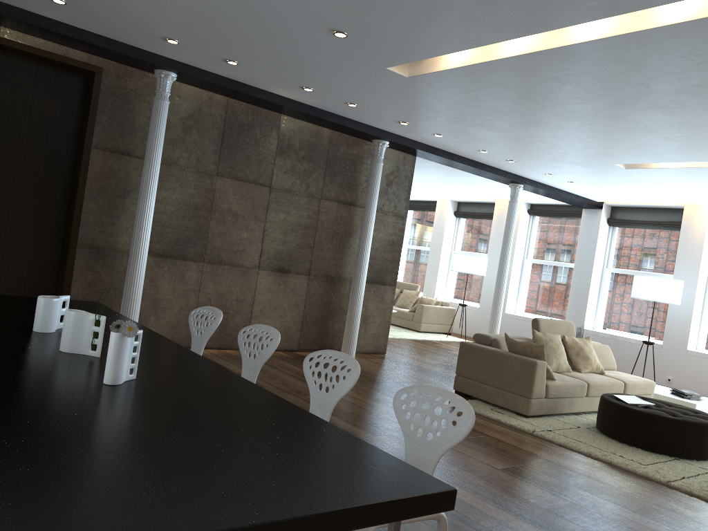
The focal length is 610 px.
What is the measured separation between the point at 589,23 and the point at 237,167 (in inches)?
167

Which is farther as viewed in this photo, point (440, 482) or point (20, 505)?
point (440, 482)

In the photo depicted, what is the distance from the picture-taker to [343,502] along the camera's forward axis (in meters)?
1.44

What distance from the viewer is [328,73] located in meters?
5.79

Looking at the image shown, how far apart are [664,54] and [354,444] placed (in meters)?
3.68

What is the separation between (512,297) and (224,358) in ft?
25.2

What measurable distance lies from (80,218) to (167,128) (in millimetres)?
1327

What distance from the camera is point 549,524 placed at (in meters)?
3.43

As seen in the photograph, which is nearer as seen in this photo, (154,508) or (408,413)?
(154,508)

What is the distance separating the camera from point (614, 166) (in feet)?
26.1

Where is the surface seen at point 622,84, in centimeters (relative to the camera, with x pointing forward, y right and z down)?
(488, 214, -144)

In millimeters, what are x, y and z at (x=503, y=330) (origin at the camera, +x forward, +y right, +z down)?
(12653, 3089, 1348)

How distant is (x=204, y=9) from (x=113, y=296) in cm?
320

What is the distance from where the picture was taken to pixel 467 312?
13462 millimetres

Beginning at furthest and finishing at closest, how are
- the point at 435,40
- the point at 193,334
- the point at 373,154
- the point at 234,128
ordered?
the point at 373,154
the point at 234,128
the point at 435,40
the point at 193,334

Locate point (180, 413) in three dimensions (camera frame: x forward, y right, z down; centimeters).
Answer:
(195, -55, 47)

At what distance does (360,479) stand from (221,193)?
19.1 ft

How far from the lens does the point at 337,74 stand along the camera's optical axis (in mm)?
5771

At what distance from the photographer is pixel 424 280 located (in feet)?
47.8

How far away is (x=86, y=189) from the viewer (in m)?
6.15

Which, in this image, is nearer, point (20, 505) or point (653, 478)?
point (20, 505)

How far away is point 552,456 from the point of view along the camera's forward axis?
4.83 meters

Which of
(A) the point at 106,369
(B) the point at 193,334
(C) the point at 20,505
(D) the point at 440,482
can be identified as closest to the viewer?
(C) the point at 20,505
